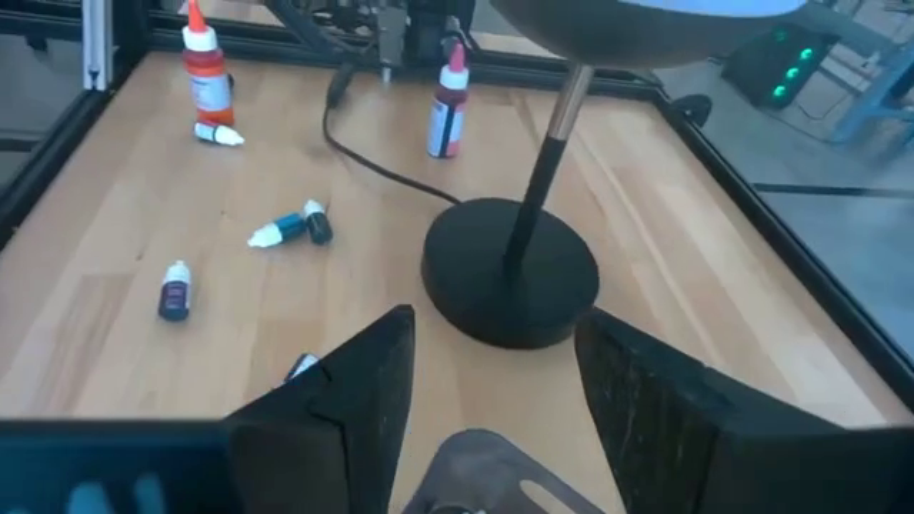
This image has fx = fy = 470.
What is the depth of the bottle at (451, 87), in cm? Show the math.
Actual size ≈ 11.6 cm
Edges: (440, 158), (459, 44)
Size in pixels = sqrt((459 - 440)^2 + (158 - 44)^2) = 116 px
Depth = focal length * actual size / size in pixels = 470 * 11.6 / 116 = 47.0 cm
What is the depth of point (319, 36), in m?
0.591
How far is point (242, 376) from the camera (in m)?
0.305
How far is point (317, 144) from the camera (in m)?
0.494
